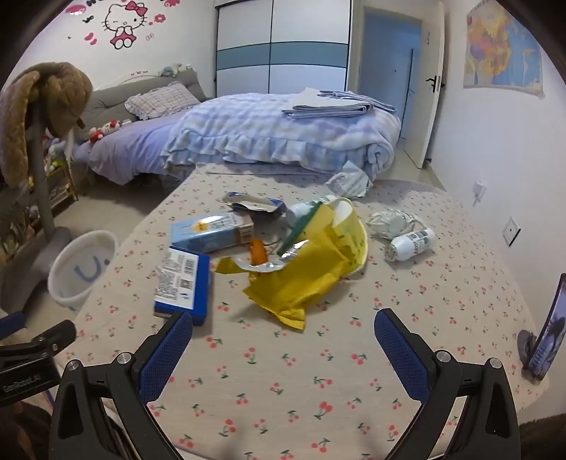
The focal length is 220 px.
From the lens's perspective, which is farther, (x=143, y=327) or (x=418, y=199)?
(x=418, y=199)

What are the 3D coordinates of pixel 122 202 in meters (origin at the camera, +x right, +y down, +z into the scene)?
(-0.897, -0.260, 0.944)

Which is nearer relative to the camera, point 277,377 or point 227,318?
point 277,377

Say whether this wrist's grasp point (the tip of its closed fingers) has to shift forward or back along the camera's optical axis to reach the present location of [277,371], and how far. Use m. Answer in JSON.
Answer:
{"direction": "forward", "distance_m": 0.057}

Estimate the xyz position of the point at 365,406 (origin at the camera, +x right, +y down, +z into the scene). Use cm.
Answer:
(7.7, 15.1, 15.9)

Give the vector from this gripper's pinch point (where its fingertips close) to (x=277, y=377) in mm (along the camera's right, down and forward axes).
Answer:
(-8, 84, 51)

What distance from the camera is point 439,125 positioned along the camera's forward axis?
1.460 meters

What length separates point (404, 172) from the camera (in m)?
1.890

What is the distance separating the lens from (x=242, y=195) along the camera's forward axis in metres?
0.334

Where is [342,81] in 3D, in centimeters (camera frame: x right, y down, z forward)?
(60.4, -177.0, 174.8)

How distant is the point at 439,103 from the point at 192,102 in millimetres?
2438

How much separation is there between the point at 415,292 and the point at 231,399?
28.1 centimetres

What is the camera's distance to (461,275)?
0.321 meters

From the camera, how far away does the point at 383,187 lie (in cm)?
57.5

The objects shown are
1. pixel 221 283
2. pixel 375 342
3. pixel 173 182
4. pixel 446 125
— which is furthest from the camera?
pixel 446 125

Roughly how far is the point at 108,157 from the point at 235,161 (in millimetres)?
933

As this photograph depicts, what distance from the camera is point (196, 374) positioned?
0.558 ft

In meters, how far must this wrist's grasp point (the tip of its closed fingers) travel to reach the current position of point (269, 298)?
0.105

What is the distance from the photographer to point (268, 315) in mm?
236

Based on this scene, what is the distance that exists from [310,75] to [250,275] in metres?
2.481

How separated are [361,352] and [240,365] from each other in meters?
0.126

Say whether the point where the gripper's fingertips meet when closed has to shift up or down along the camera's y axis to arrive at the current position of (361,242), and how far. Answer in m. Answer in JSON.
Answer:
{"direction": "up", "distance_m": 0.046}

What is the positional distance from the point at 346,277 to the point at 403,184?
0.524 meters

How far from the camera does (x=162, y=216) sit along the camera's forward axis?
0.355 m

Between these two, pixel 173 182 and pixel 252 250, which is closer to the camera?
pixel 252 250

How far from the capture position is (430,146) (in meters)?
1.686

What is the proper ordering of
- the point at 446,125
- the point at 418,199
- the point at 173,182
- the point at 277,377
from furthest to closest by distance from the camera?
the point at 446,125
the point at 173,182
the point at 418,199
the point at 277,377
